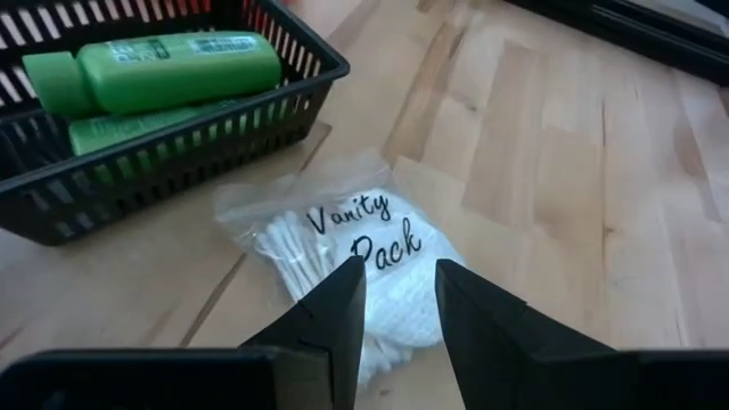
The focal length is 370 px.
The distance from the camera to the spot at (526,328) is 0.06 m.
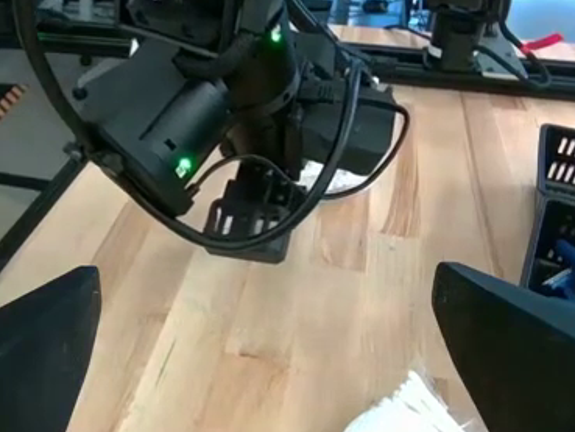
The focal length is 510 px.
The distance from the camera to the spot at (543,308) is 0.09 m.
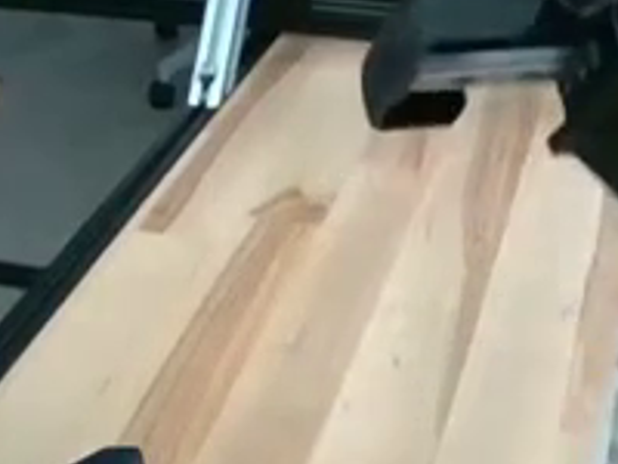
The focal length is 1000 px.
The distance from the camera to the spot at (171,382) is 0.43 m.
